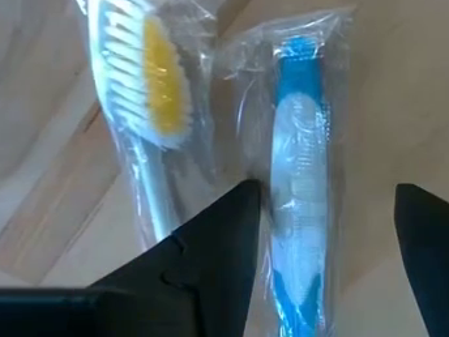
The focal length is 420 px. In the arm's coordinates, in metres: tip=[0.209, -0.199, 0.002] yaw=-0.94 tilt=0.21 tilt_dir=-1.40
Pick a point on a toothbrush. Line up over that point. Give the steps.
Toothbrush: at (299, 135)
Where the gripper would land: (324, 203)
Gap right in the image ≈ -0.008 m
Gap up in the image ≈ 0.024 m
Image right, in the arm's axes = (cos(yaw), sin(yaw)) = (cos(-0.94), sin(-0.94)) = (0.590, -0.808)
Image up, in the arm's axes = (-sin(yaw), cos(yaw)) = (0.808, 0.590)
Move = gap right * image right + gap up * image up = -0.008 * (0.590, -0.808) + 0.024 * (0.808, 0.590) = (0.015, 0.021) m
New position = tip + move = (0.209, -0.199) + (0.015, 0.021) = (0.224, -0.178) m
Length of the move = sqrt(0.015^2 + 0.021^2) = 0.026 m
Lined up before moving (within 0.02 m)? 0.026 >= 0.02, so no
